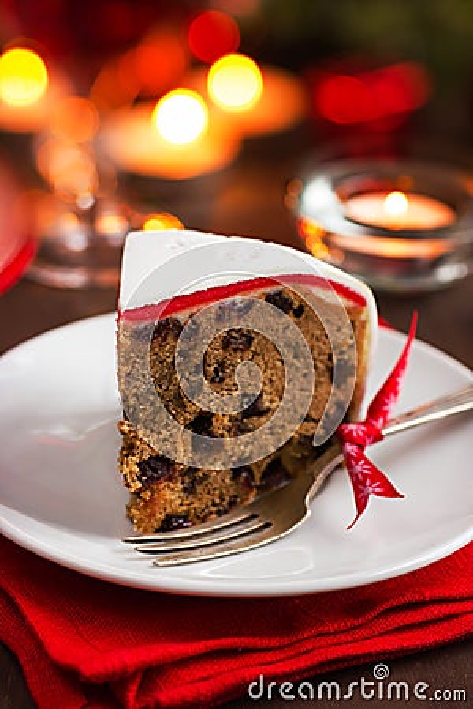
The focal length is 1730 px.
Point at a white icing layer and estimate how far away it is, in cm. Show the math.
Position in the image: (213, 265)
Edge pixels: (122, 265), (368, 287)
Size in pixels = √((368 - 122)² + (287 - 265)²) = 247 px
Real size ≈ 7.5 cm
Depth = focal length × real size / size in pixels = 1730 × 7.5 / 247 = 52.5 cm
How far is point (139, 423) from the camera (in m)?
0.523
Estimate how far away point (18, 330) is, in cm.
66.3
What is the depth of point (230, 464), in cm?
54.1
